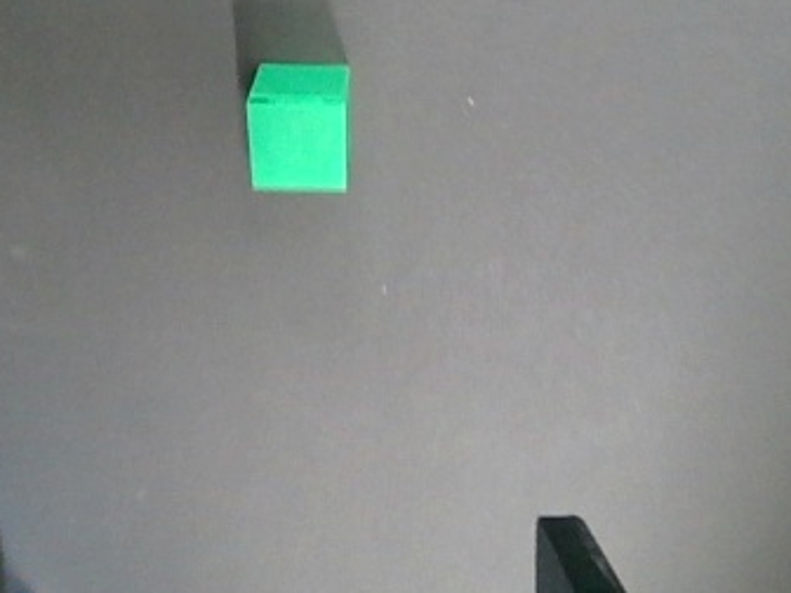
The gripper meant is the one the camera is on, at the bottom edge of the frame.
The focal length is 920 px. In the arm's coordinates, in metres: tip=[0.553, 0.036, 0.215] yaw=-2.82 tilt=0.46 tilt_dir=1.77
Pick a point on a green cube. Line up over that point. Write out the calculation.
Green cube: pixel (300, 100)
Going straight down, the gripper lands at: (329, 133)
Offset right in the picture ≈ -0.010 m
Offset up in the picture ≈ 0.012 m
Picture right, in the arm's axes = (cos(yaw), sin(yaw)) = (cos(-2.82), sin(-2.82)) = (-0.949, -0.316)
Picture up, in the arm's axes = (-sin(yaw), cos(yaw)) = (0.316, -0.949)
Move = offset right * picture right + offset up * picture up = -0.010 * (-0.949, -0.316) + 0.012 * (0.316, -0.949) = (0.013, -0.008) m
Goal = tip + move = (0.553, 0.036) + (0.013, -0.008) = (0.566, 0.028) m
Distance to move = sqrt(0.013^2 + (-0.008)^2) = 0.015 m
Already lined up (within 0.02 m)? 0.015 < 0.02, so yes
